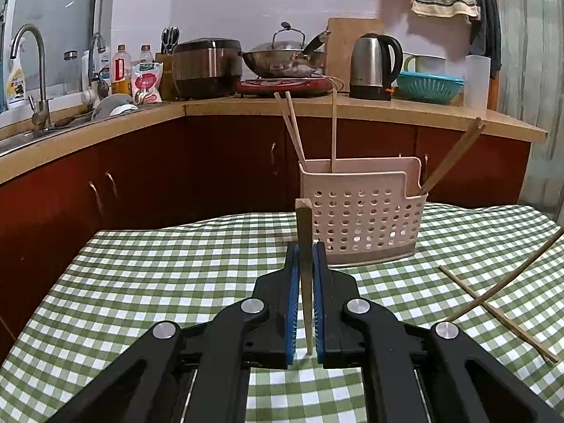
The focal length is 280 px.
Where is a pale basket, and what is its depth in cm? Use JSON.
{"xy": [368, 205], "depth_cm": 36.2}
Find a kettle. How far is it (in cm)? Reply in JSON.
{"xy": [373, 75], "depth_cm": 85.5}
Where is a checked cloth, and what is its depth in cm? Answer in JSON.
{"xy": [126, 281], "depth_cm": 33.0}
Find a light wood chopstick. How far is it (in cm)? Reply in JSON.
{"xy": [511, 325], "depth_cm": 24.6}
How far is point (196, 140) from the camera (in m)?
0.87
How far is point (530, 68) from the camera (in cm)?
110.8
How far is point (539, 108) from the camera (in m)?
1.16
